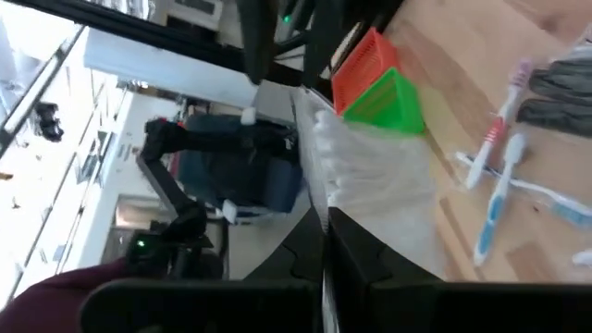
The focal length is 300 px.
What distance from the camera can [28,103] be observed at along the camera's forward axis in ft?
8.69

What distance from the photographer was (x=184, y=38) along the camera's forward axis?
58.5 centimetres

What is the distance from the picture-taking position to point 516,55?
1.196ft

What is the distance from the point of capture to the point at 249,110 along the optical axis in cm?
184.1

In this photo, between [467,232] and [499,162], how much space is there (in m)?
0.10

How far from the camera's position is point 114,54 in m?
3.92

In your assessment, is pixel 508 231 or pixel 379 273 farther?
pixel 508 231

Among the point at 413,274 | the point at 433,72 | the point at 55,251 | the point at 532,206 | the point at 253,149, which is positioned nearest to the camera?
the point at 413,274

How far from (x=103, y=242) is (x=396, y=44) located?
5.21 metres

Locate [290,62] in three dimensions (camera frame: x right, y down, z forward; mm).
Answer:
(-12, -247, 704)

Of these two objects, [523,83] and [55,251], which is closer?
[523,83]

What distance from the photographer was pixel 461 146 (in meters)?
0.41

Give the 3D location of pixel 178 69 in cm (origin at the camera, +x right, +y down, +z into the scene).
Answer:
(-166.9, -138.5, 423.1)

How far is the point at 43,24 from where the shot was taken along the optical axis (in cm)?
328.0

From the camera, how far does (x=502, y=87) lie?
374 millimetres

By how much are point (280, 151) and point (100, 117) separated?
4.92 m

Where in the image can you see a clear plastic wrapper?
(370, 176)

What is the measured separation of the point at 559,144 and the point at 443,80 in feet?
0.64
